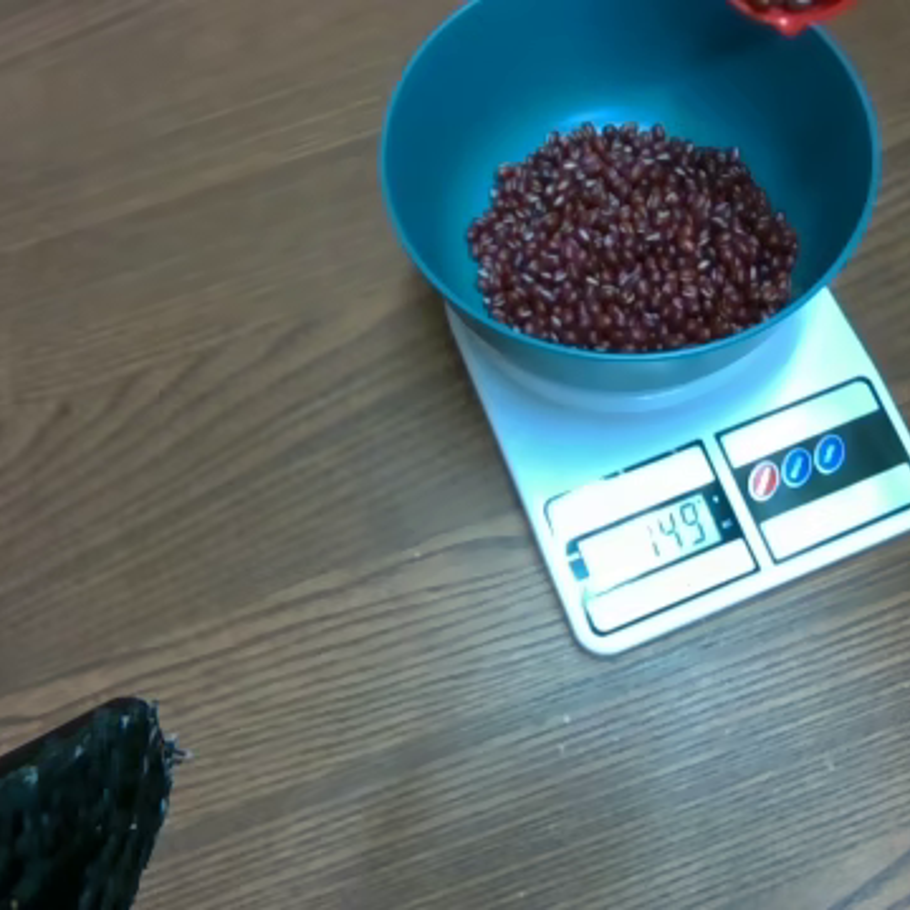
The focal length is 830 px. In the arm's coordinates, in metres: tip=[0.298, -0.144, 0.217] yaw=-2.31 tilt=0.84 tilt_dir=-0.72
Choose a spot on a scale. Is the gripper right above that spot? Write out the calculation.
Scale: pixel (729, 516)
Spot straight below the gripper: (575, 775)
Gap right in the image ≈ 0.059 m
Gap up in the image ≈ 0.094 m
Image right, in the arm's axes = (cos(yaw), sin(yaw)) = (cos(-2.31), sin(-2.31)) = (-0.674, -0.739)
Image up, in the arm's axes = (-sin(yaw), cos(yaw)) = (0.739, -0.674)
Move = gap right · image right + gap up · image up = 0.059 · (-0.674, -0.739) + 0.094 · (0.739, -0.674) = (0.030, -0.107) m
Target = tip + move = (0.298, -0.144) + (0.030, -0.107) = (0.328, -0.251) m
Distance to move = √(0.030² + (-0.107)²) = 0.111 m
Lined up (within 0.02 m)? 0.111 ≥ 0.02, so no
